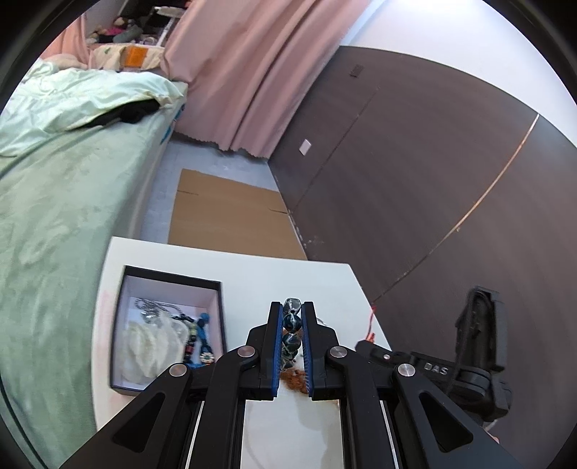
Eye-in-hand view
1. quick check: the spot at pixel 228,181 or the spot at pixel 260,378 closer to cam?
spot at pixel 260,378
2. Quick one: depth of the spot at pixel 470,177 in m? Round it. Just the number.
0.49
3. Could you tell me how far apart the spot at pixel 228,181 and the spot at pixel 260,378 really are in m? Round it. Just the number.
1.33
